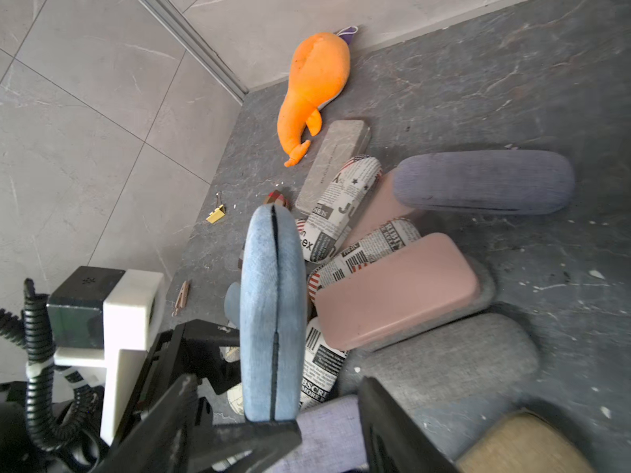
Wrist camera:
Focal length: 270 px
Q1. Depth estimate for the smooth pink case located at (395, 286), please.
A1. 0.293 m.

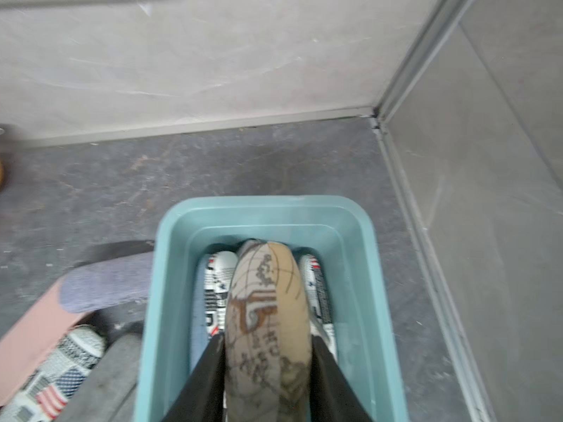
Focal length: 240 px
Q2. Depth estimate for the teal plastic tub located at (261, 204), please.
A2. 0.255 m.

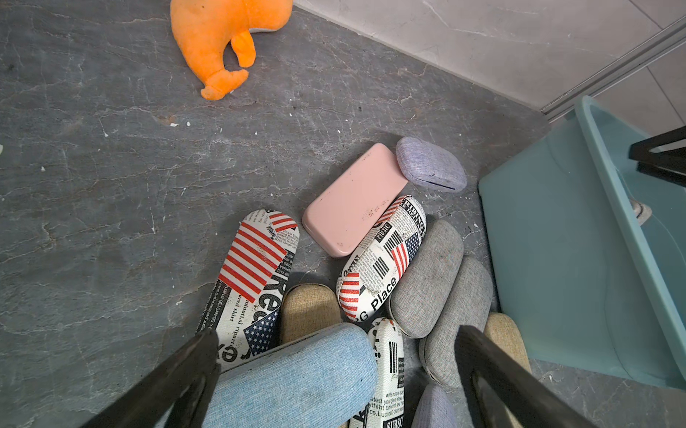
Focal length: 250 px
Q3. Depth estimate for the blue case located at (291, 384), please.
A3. 0.176 m.

